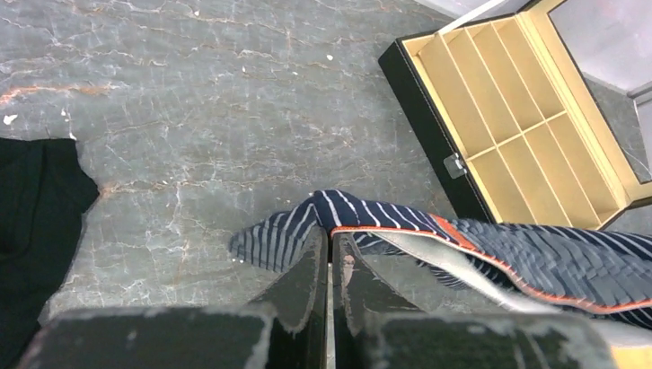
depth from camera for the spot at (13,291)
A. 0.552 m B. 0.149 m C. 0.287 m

C. 0.287 m

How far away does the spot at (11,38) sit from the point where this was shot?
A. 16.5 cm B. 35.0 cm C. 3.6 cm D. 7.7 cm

B. 35.0 cm

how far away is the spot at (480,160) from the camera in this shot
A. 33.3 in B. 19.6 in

B. 19.6 in

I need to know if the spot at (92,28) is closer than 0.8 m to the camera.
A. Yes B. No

A. Yes

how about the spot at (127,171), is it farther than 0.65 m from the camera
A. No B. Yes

A. No

